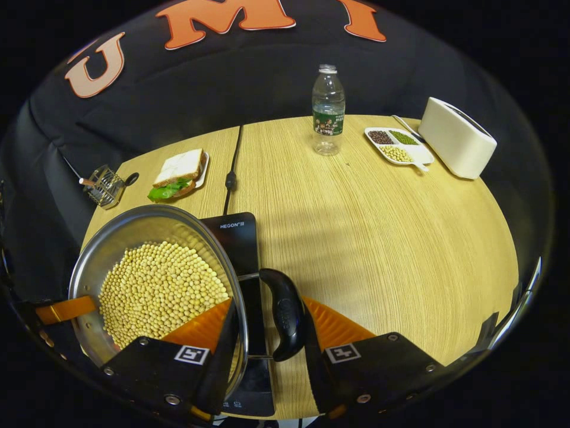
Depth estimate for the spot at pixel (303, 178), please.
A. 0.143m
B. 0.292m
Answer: B
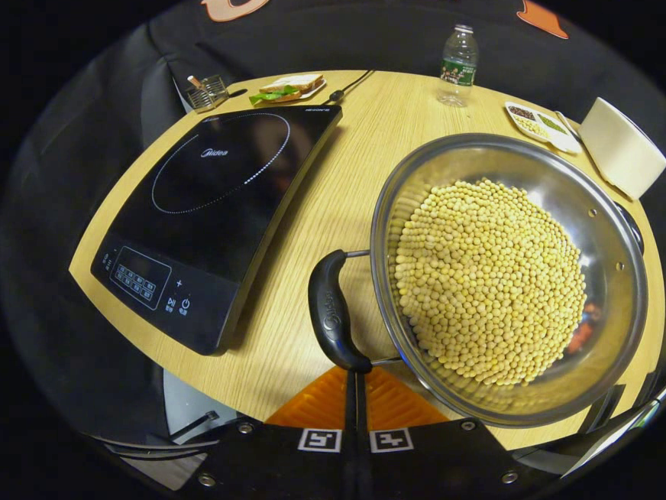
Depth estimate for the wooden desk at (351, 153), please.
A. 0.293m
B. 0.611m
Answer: A
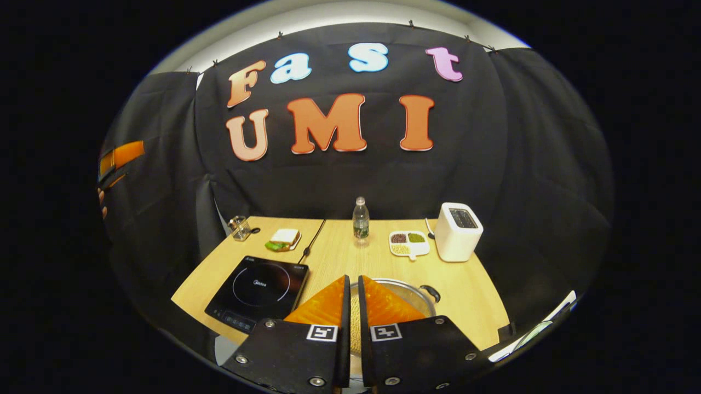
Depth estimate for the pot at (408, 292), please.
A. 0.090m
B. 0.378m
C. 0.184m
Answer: B
